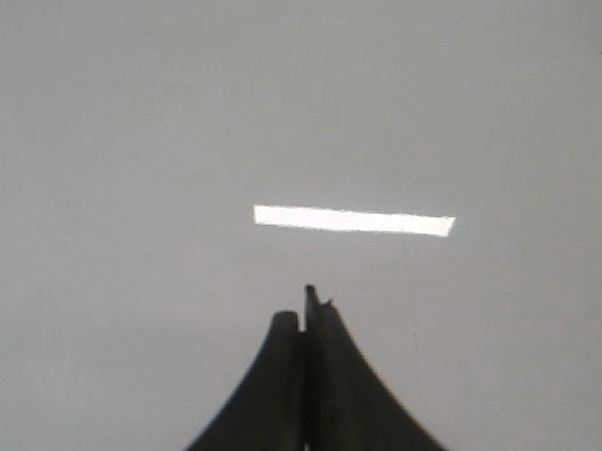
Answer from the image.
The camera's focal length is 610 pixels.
<question>Tell me the distance from the viewpoint to point (x=168, y=118). I need it in mm. Roughly is fine. Write numbers in words.</question>
<answer>Three hundred seventy-six millimetres</answer>
<question>I want to know how far point (x=481, y=256) is from the camera. I need it in mm. Roughly is fine. Write numbers in words.</question>
<answer>Three hundred sixty-eight millimetres</answer>
<question>i need the depth for point (x=499, y=88)
I need it in mm. Roughly is fine. Write numbers in words.</question>
<answer>Three hundred seventy-four millimetres</answer>
